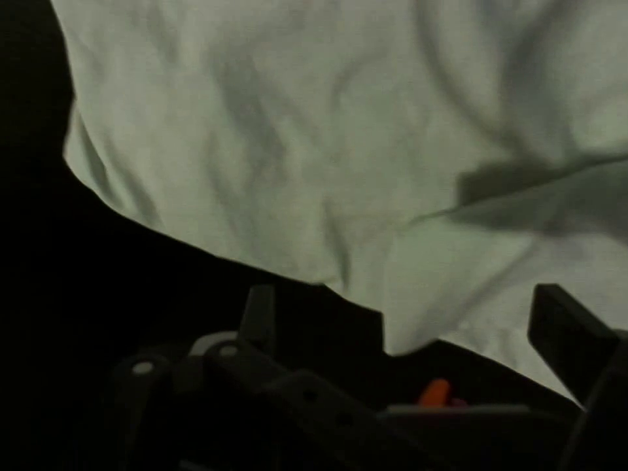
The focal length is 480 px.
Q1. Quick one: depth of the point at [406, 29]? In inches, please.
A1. Approximately 8.8 in.

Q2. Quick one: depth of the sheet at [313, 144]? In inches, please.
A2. Approximately 10.4 in.

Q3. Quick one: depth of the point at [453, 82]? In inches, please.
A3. Approximately 9.0 in.

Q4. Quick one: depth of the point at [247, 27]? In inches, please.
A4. Approximately 9.4 in.

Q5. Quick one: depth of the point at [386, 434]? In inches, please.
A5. Approximately 3.1 in.

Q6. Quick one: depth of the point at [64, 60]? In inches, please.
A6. Approximately 10.7 in.

